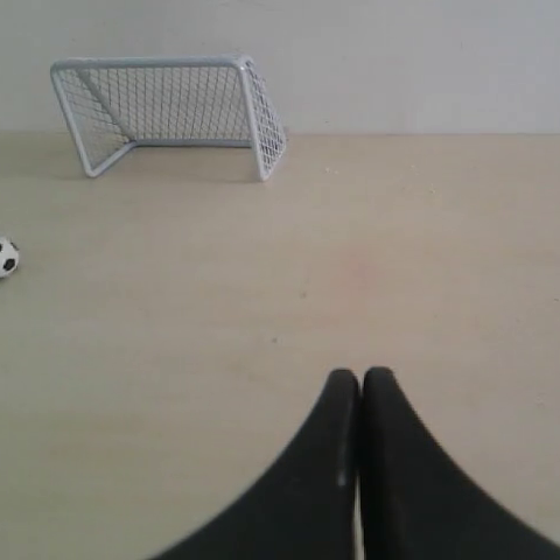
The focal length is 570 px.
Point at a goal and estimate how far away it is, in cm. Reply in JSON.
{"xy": [170, 107], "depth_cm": 65.1}
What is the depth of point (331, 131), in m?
0.67
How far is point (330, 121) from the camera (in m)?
0.66
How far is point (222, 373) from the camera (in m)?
0.37
